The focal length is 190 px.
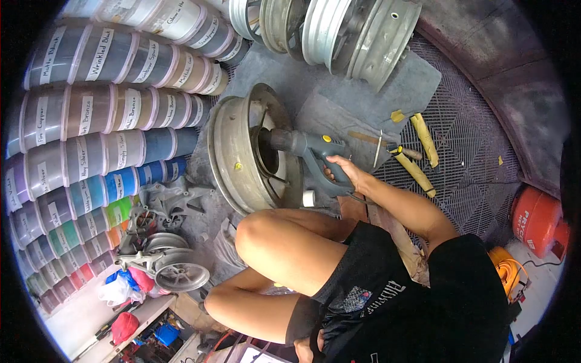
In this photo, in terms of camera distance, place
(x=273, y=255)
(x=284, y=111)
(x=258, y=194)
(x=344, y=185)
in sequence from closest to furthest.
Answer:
(x=273, y=255) → (x=258, y=194) → (x=344, y=185) → (x=284, y=111)

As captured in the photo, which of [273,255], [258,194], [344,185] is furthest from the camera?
[344,185]

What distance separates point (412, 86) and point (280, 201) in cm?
64.1

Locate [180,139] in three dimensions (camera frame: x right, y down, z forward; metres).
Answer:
(-0.493, -0.174, 0.709)

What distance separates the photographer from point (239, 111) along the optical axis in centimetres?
38.2

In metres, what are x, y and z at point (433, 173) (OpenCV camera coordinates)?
(0.564, -0.022, 0.578)

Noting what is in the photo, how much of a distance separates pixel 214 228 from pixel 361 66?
0.952m

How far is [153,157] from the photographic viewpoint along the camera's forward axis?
0.590 metres

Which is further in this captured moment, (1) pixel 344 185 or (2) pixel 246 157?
(1) pixel 344 185

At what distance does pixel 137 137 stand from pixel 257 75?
0.526 metres

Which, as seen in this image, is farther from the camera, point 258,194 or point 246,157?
point 258,194

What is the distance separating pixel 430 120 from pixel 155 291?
2012 millimetres

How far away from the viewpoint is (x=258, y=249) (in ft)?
1.003

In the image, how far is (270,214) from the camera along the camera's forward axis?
1.199 ft

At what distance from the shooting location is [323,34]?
1.086 ft

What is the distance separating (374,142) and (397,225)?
1.103 feet

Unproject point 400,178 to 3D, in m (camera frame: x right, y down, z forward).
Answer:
(0.420, -0.003, 0.630)

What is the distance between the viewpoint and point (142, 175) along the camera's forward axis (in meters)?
0.594

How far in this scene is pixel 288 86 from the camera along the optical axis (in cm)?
65.1

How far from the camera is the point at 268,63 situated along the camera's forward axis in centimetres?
64.2

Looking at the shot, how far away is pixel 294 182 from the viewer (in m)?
0.641

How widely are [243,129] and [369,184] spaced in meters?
0.329
